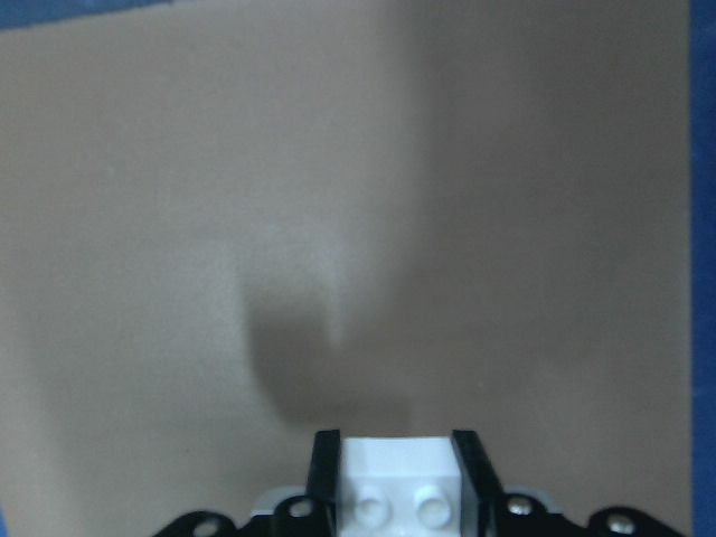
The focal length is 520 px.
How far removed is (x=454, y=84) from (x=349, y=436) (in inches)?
4.46

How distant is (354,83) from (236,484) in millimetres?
133

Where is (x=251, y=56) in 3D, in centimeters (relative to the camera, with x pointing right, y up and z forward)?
(-3.1, 6.1, 14.8)

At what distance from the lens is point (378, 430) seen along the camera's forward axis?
16.8 cm

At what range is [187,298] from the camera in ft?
0.530

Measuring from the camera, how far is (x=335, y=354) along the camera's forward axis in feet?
0.537

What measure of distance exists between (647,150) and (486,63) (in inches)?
2.09

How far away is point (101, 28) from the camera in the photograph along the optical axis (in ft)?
0.484

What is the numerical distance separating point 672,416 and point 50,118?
0.211 m

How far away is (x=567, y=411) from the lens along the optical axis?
0.165m

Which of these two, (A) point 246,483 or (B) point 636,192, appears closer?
(B) point 636,192

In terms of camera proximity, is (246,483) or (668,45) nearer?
(668,45)

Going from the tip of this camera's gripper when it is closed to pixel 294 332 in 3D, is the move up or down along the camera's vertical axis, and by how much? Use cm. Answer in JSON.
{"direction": "up", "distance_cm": 3.8}

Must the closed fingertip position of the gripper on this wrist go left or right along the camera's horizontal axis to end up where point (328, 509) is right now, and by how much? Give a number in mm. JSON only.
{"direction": "left", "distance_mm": 20}

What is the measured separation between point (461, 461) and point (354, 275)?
0.061 m

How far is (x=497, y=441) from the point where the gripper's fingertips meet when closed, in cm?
3.2

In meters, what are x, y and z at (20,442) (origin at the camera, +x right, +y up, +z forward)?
(-0.113, -0.057, 0.172)

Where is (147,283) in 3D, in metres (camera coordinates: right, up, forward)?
(-0.066, -0.004, 0.161)

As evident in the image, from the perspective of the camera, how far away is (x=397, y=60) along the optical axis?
0.483ft

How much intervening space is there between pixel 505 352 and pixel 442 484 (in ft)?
0.145

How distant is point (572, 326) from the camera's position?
0.524 feet

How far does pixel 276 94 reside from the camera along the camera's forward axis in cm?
15.0

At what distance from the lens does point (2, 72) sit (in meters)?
0.150

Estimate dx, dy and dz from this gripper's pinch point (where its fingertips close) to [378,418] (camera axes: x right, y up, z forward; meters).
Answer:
(-0.007, 0.010, 0.007)
